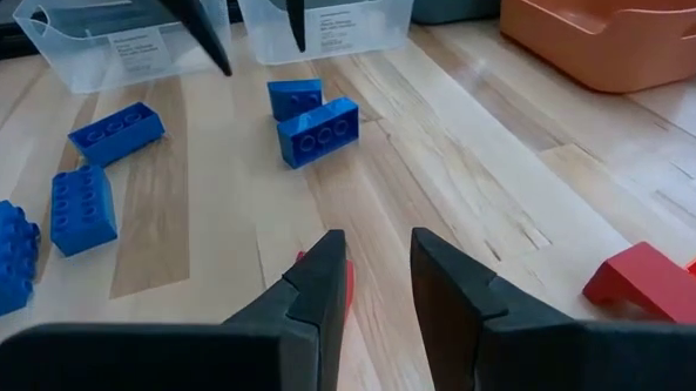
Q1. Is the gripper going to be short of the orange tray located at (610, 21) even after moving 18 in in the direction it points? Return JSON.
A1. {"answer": false}

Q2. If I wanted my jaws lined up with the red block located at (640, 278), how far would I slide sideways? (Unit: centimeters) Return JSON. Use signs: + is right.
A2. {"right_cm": 13}

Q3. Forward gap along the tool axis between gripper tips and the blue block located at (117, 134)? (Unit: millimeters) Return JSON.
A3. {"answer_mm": 204}

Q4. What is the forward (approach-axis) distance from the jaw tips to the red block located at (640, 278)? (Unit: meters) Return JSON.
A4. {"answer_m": 0.06}

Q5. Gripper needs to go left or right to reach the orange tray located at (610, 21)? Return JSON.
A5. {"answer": "right"}

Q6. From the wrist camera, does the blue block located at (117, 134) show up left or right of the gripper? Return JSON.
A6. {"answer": "left"}

